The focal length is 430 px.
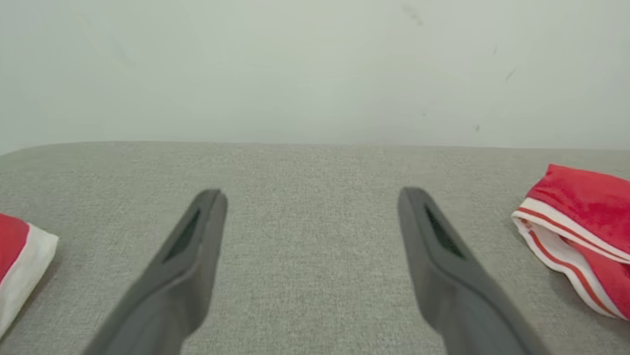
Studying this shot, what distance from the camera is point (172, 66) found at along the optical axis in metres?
0.65

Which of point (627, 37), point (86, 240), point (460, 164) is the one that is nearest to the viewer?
point (86, 240)

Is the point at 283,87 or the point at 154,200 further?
the point at 283,87

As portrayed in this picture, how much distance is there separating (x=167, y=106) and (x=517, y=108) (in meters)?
0.56

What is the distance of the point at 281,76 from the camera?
65.7cm

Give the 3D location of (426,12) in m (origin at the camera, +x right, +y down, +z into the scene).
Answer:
(0.159, -0.234, 0.611)

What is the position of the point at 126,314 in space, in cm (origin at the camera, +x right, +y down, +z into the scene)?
(-3.1, 2.2, 7.0)

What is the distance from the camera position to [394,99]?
680mm

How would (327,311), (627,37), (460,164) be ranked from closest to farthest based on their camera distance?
(327,311), (460,164), (627,37)

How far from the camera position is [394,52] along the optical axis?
64.1 cm

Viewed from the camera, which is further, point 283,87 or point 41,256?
point 283,87

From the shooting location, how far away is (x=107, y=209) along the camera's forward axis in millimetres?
329

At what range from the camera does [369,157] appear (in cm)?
41.6

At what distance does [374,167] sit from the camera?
0.39m

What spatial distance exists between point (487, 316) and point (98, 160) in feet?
1.34

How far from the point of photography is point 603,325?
0.24 m

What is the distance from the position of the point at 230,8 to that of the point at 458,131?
16.04 inches

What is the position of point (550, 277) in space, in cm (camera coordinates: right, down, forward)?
(14.6, 6.2, 27.0)

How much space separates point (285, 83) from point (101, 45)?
281 millimetres

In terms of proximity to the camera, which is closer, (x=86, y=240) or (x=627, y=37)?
(x=86, y=240)

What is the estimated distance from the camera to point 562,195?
0.29 metres

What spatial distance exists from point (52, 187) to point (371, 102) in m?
0.47

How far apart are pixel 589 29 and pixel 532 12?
92 millimetres
